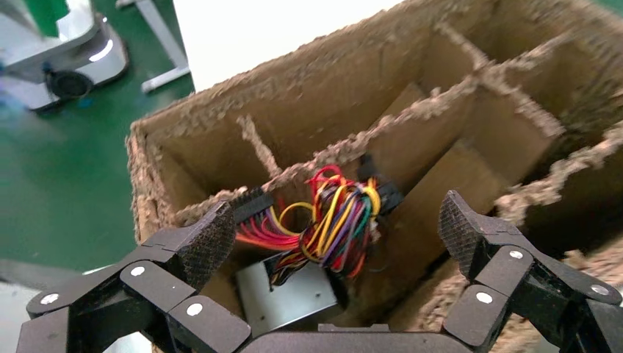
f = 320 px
| farther item, the spot at pixel (x=150, y=250) vs the spot at pixel (x=392, y=120) | spot at pixel (x=392, y=120) |
| nearer item, the spot at pixel (x=231, y=165) vs the brown carton at (x=243, y=118) | brown carton at (x=243, y=118) |
| the spot at pixel (x=285, y=25) depth value (cm) | 71.0 |
| dist the spot at pixel (x=42, y=321) to the brown carton at (x=243, y=118) (cm) | 21.1 |
| depth reading for the spot at pixel (x=461, y=134) (cm) | 32.4 |
| viewer distance to the spot at pixel (x=42, y=321) (cm) | 7.3 |
| the spot at pixel (x=160, y=248) camera distance (cm) | 10.5 |
